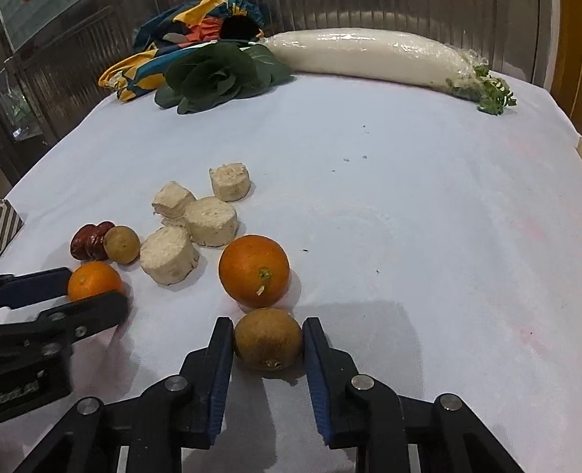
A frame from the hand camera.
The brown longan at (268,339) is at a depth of 10.5 centimetres.
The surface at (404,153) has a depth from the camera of 21.7 centimetres.
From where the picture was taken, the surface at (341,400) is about 7.3 centimetres away.
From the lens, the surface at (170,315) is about 14.1 centimetres away.
